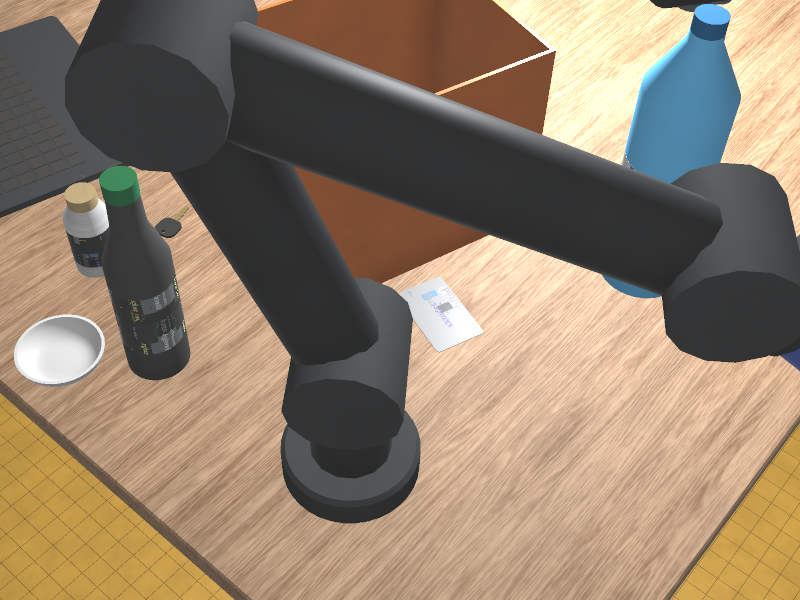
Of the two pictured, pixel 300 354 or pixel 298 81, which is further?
pixel 300 354

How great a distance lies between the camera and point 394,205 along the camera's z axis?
103.4cm

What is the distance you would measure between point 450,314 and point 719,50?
35.9 cm

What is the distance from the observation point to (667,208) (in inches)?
27.15

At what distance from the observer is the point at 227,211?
68.3 centimetres

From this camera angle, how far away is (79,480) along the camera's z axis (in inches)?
77.11

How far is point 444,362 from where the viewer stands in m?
1.043

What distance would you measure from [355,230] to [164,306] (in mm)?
196

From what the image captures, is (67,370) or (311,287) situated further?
(67,370)

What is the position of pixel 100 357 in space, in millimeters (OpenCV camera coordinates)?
(-281, 54, 1008)

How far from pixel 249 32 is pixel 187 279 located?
0.512 metres

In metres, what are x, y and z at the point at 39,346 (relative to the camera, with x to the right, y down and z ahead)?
(-0.347, 0.045, 1.034)

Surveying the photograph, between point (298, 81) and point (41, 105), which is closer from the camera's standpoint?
point (298, 81)

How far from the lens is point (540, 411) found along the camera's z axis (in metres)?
1.008

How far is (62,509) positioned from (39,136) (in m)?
0.912

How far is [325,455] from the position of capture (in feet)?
2.950

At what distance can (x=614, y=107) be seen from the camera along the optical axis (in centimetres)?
130.6
